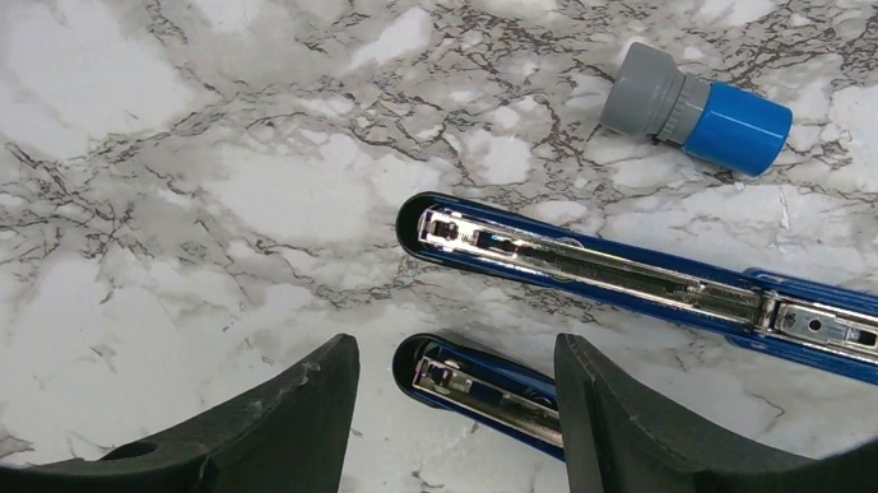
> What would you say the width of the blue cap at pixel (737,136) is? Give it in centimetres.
3.1 centimeters
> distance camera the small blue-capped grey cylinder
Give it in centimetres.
19.7 centimeters
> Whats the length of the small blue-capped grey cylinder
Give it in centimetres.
6.3 centimeters
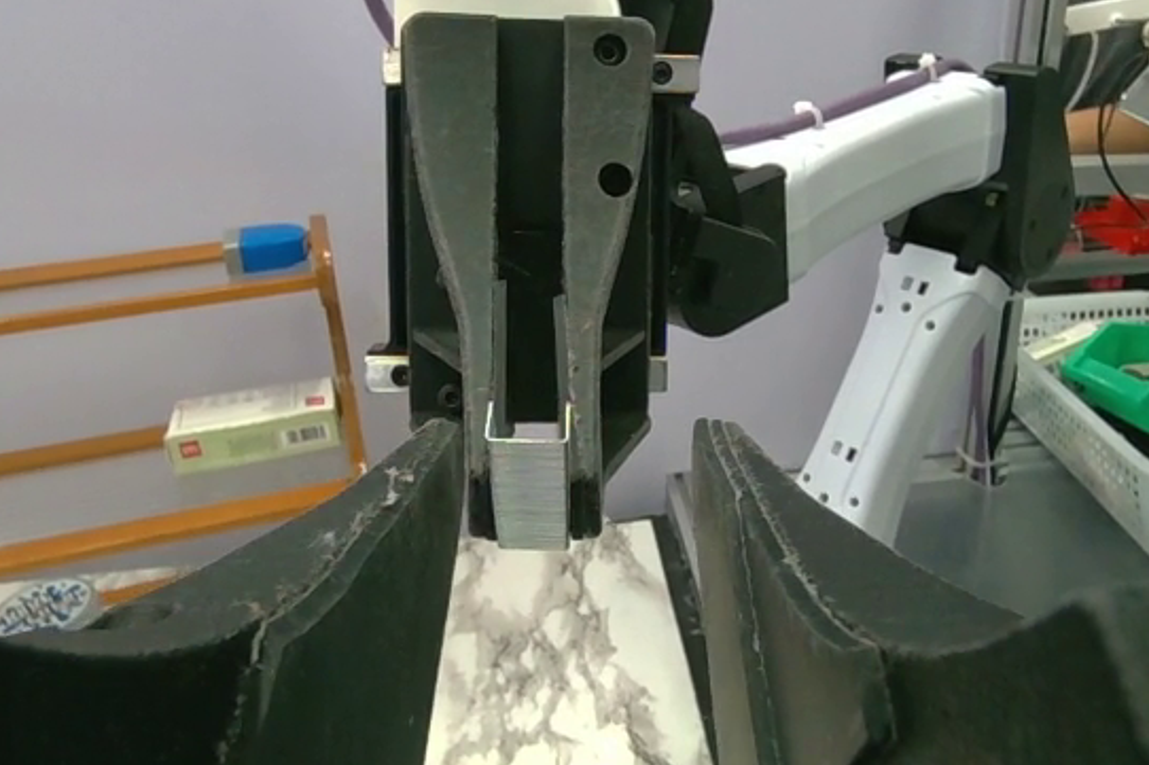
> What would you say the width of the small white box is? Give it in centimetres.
5.0 centimeters
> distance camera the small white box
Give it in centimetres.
62.7 centimeters
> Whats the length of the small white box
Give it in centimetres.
11.3 centimeters
